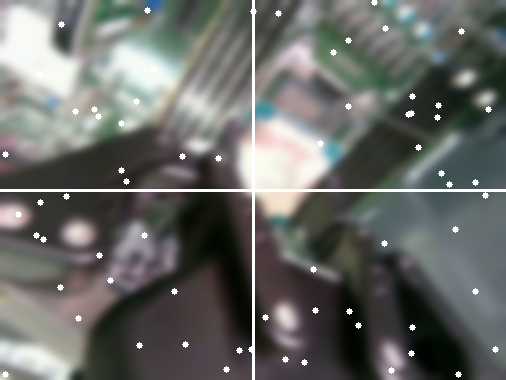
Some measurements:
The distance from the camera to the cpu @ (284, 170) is 0.143 m.
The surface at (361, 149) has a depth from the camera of 0.222 m.
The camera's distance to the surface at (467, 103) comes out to 0.201 m.
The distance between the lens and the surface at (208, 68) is 0.199 m.
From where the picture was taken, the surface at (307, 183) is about 0.148 m away.
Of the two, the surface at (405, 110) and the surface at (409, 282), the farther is the surface at (405, 110).
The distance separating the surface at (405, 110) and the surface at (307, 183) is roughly 0.111 m.
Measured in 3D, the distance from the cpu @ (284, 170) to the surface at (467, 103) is 0.145 m.
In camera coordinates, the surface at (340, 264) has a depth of 0.105 m.
